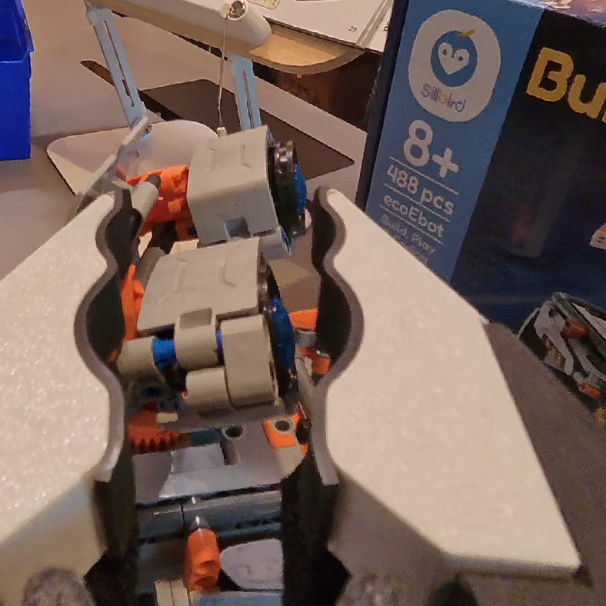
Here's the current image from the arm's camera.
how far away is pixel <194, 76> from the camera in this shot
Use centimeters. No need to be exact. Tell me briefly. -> In camera coordinates, pixel <194, 76> has a depth of 74 centimeters.
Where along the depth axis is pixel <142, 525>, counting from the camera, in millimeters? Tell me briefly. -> Pixel <142, 525> sits 166 millimeters from the camera.
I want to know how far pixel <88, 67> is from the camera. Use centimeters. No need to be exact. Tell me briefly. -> Pixel <88, 67> lies at roughly 72 centimeters from the camera.
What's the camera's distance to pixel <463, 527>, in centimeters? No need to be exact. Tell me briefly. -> Seen from the camera, pixel <463, 527> lies at a depth of 7 centimeters.
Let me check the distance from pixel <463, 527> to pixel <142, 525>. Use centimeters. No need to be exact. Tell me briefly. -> The Euclidean distance from pixel <463, 527> to pixel <142, 525> measures 12 centimeters.
